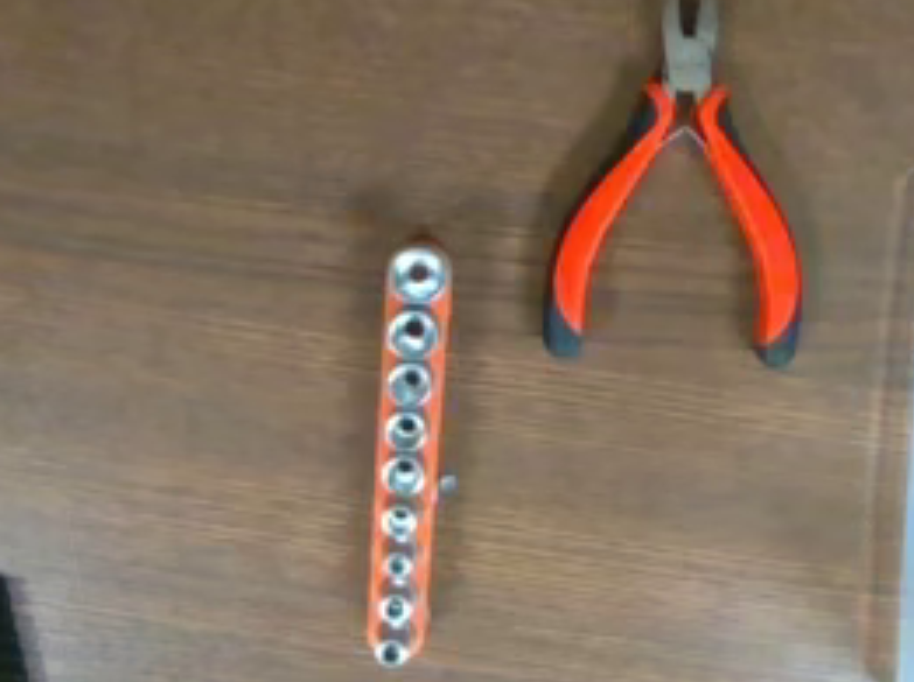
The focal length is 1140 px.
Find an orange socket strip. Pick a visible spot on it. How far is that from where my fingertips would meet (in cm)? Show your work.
Where the fingertips would meet: pixel (506, 627), depth ≈ 9.5 cm
Orange socket strip: pixel (418, 281), depth ≈ 31.8 cm
Ahead = object depth − fingertip depth = 31.8 − 9.5 = 22.3 cm
Right of the fingertips ≈ -2.7 cm
Down from the fingertips ≈ -1.8 cm
Distance = √(ahead² + right² + down²) = √(22.3² + (-2.7)² + (-1.8)²) = 22.5 cm
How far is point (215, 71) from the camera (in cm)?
33.1
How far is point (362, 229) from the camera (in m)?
0.333
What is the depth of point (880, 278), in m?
0.336
